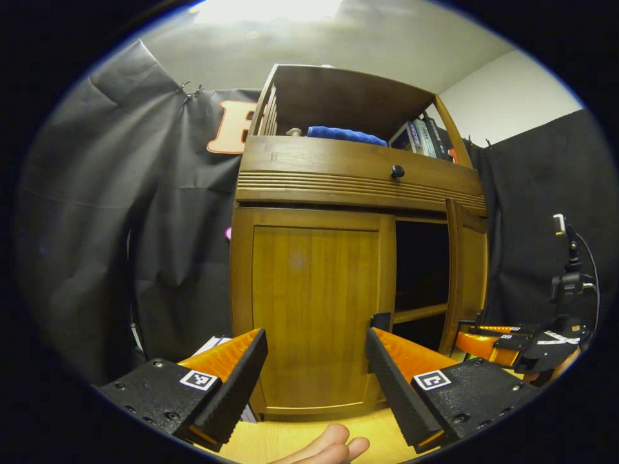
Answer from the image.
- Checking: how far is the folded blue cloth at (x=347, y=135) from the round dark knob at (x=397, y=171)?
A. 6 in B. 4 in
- A
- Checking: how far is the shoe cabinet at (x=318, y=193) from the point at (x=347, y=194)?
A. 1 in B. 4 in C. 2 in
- C
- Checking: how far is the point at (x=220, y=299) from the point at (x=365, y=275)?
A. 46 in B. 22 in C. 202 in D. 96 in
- B
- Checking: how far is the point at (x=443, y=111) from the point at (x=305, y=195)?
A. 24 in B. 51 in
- A
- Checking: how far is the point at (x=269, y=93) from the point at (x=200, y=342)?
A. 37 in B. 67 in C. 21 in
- A
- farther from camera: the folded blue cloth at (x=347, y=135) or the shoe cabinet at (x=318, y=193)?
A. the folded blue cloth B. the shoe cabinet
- A
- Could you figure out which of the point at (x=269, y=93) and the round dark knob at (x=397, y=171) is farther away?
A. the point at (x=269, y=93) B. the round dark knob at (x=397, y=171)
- A
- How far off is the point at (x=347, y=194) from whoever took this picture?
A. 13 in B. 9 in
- A
